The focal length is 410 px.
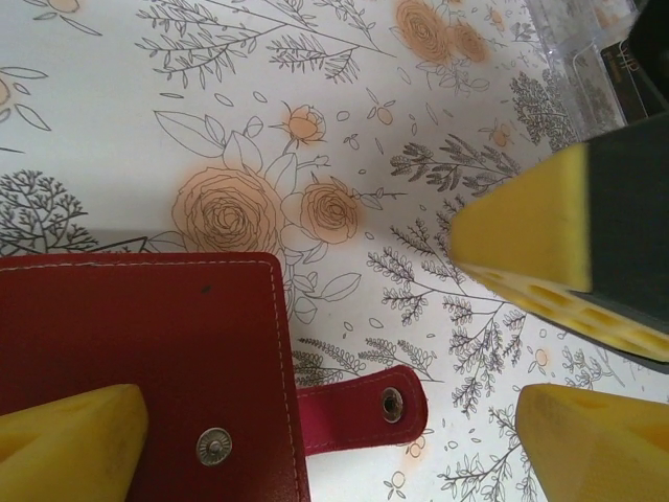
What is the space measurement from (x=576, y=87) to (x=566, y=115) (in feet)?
0.140

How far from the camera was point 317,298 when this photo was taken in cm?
15.3

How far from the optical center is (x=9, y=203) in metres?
0.111

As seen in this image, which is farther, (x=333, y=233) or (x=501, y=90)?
(x=501, y=90)

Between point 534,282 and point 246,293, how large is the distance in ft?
0.251

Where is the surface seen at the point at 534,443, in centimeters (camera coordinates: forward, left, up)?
(9.0, -4.4, -4.3)

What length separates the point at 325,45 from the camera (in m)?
0.191

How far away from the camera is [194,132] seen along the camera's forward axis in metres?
0.146

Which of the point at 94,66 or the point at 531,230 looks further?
the point at 94,66

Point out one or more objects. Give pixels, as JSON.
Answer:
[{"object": "clear plastic rack", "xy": [575, 42]}]

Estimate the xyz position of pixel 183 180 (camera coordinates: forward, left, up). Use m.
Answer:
(0.138, 0.053, 0.024)

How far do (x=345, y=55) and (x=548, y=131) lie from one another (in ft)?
0.551

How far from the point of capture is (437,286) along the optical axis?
187 mm

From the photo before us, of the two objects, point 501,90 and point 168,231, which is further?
point 501,90

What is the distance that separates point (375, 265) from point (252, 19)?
0.385 feet

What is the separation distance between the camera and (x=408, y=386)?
0.357ft

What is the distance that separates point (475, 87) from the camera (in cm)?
25.0

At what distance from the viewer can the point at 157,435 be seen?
9.6 centimetres
